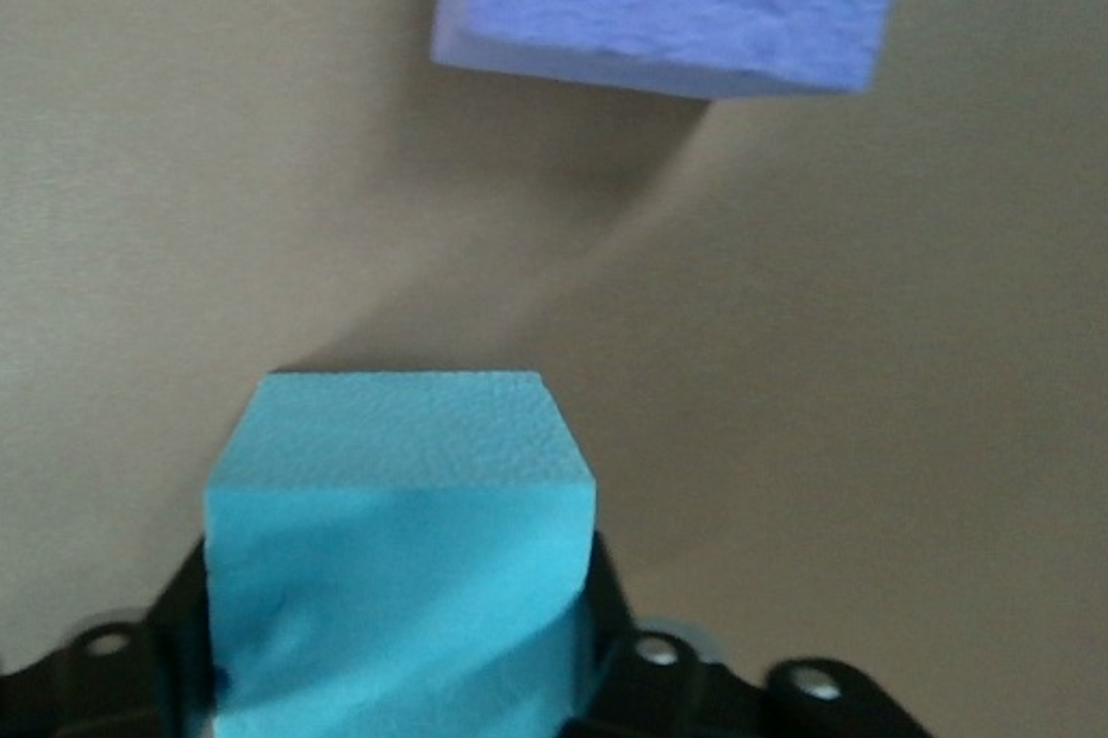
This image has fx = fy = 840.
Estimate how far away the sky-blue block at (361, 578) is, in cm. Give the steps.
Actual size ≈ 5.6 cm
Endpoints: (209, 578), (581, 578)
Size in pixels = 581 − 209 = 372 px
Depth = focal length × actual size / size in pixels = 840 × 5.6 / 372 = 12.6 cm
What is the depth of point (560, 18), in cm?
10.7
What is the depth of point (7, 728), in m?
0.10
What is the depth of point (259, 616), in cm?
12.4
